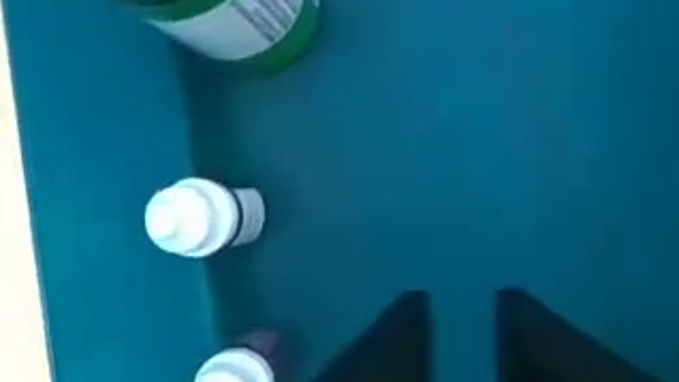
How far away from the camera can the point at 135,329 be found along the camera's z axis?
152 mm

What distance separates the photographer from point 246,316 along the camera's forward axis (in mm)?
195

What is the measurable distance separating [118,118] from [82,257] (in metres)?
0.03

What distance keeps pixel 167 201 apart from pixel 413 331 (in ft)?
0.25

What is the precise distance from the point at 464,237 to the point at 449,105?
37 mm

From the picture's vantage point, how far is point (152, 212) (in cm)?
14.7

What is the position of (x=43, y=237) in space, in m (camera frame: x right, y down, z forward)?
(-0.053, 0.009, 0.131)

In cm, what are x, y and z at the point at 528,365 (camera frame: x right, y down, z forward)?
(2.2, 2.1, 8.0)

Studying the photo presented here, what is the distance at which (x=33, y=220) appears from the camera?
0.425ft

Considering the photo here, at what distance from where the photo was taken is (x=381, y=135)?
0.19 metres

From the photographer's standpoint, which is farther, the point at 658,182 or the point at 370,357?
the point at 658,182

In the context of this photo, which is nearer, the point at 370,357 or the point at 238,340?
the point at 370,357

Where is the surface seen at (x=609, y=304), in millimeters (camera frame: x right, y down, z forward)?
(75, 31, 185)

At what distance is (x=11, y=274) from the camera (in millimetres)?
206

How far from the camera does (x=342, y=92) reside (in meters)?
0.19

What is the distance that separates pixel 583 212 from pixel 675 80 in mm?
45

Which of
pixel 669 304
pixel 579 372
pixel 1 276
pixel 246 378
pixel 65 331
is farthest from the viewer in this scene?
pixel 1 276

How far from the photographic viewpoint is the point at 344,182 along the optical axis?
193mm

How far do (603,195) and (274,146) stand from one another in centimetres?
9.2

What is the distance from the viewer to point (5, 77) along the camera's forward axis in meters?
0.21

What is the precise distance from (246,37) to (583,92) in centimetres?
9.4

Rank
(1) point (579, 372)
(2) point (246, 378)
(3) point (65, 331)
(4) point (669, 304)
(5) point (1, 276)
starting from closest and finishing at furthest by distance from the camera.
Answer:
(1) point (579, 372) < (3) point (65, 331) < (2) point (246, 378) < (4) point (669, 304) < (5) point (1, 276)
